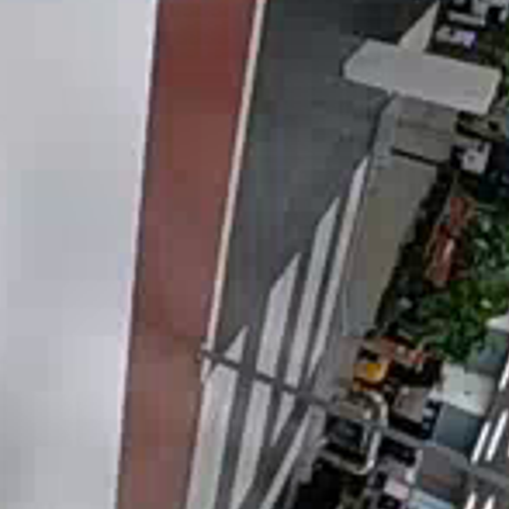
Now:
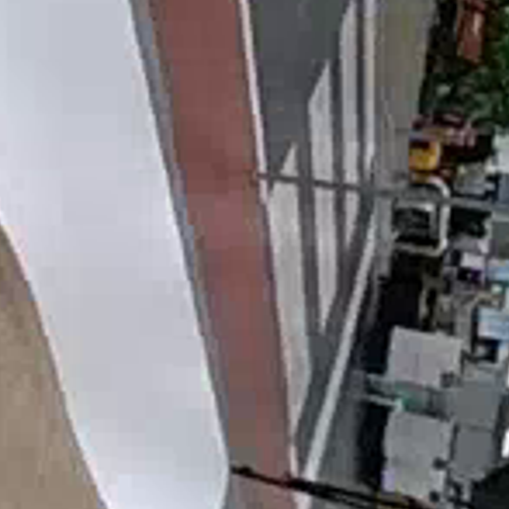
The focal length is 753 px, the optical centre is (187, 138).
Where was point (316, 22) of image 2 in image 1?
[297, 214]
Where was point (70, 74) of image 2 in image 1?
[73, 311]
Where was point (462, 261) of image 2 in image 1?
[385, 486]
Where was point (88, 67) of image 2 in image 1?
[89, 305]
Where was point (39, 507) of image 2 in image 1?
out of view
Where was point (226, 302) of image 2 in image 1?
[138, 475]
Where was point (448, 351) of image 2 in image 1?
out of view
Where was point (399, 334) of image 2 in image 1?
out of view
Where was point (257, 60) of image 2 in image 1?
[233, 238]
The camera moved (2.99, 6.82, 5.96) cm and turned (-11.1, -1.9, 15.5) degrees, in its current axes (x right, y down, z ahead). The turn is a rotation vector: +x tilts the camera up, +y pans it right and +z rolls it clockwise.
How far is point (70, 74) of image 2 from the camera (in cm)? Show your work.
Match in image 1: (73, 311)
Lens distortion: small
With the camera's turn undone = (73, 311) rotated by (11.1, 1.9, -15.5) degrees = (130, 183)
Shift in y = 183 − 74 = 109 px
Pixels from centre = 183 − 138 = 45 px
Depth = (focal length × move down − pixels from centre × move ahead) ÷ shift = (753 × 6.82 − 45 × 5.96) ÷ 109 = (5135.46 − 268.2) ÷ 109 = 4867.26 ÷ 109 = 44.7 cm
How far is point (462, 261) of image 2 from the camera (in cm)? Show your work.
Match in image 1: (385, 486)
Lens distortion: small
With the camera's turn undone = (385, 486) rotated by (11.1, 1.9, -15.5) degrees = (462, 262)
Shift in y = 262 − 261 = 1 px, too small to triangulate
Estimated depth ≈ 1026.6 cm
